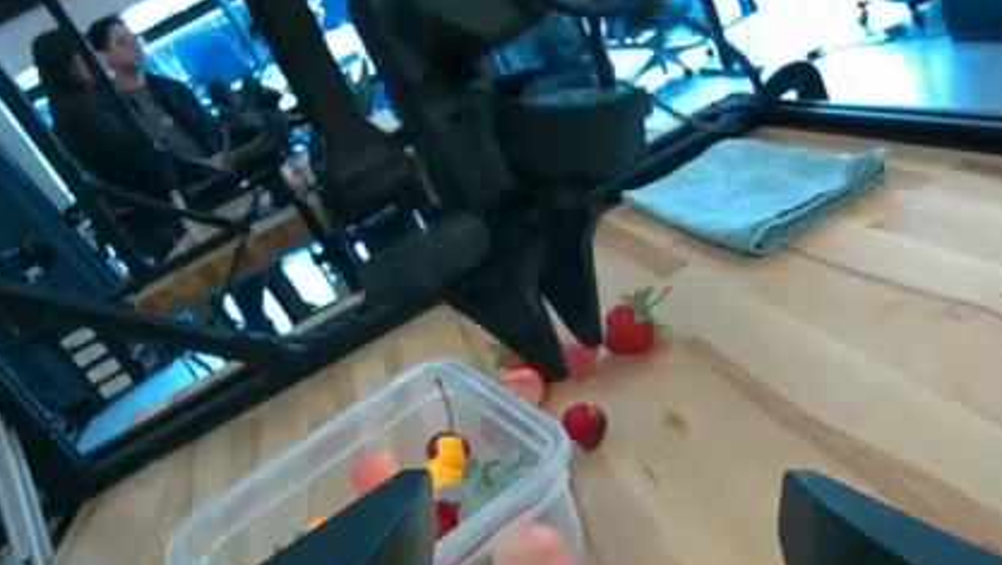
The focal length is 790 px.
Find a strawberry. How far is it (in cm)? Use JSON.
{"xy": [635, 328], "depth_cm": 47.2}
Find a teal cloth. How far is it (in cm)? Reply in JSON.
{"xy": [746, 195], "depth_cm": 59.5}
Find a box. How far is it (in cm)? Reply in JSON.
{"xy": [443, 397], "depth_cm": 41.6}
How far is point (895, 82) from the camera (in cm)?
330.9
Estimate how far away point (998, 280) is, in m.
0.385
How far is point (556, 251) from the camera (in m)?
0.420
